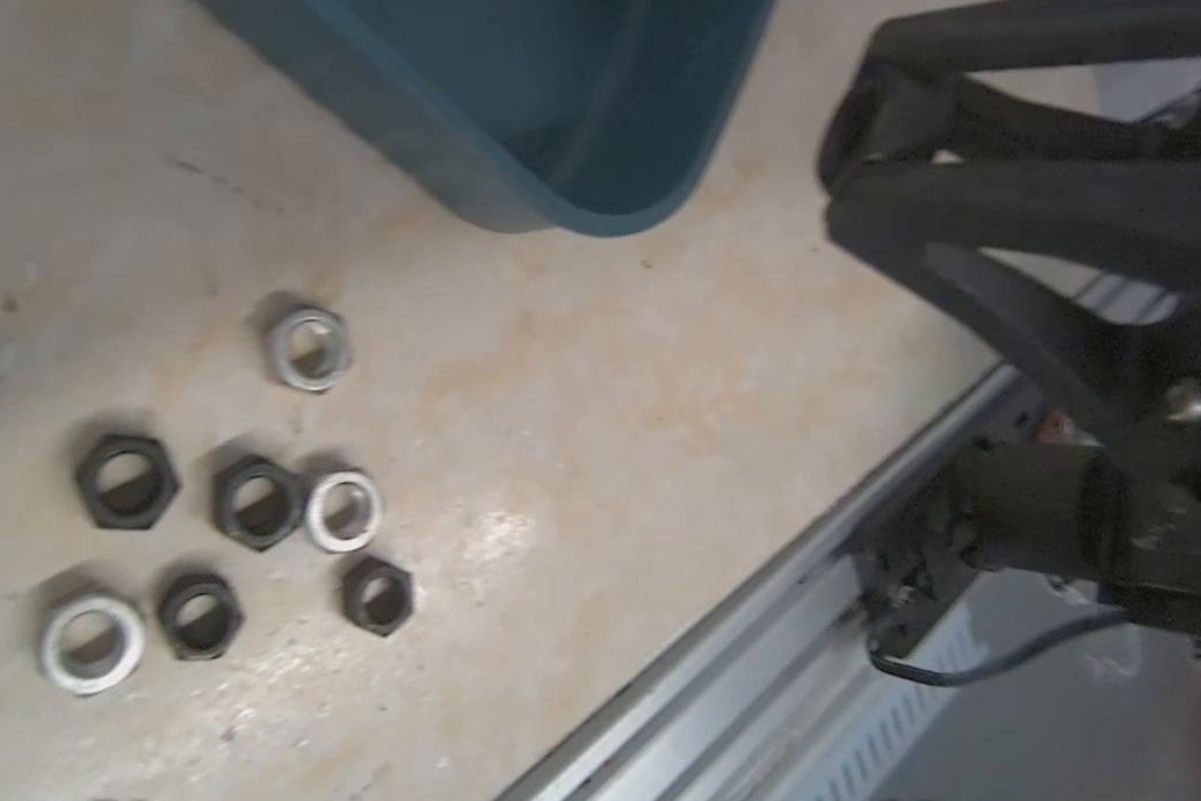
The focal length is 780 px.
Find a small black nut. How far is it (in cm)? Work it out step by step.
Pixel: (202, 615)
Edge pixels: (180, 574), (221, 656)
Span in the image = sqrt((221 - 180)^2 + (656 - 574)^2) = 92 px
Real span ≈ 2.5 cm
Distance from the camera = focal length * real span / span in the image = 780 * 2.5 / 92 = 21.2 cm
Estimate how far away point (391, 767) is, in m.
0.258
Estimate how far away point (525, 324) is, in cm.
28.4
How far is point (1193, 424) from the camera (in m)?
0.124
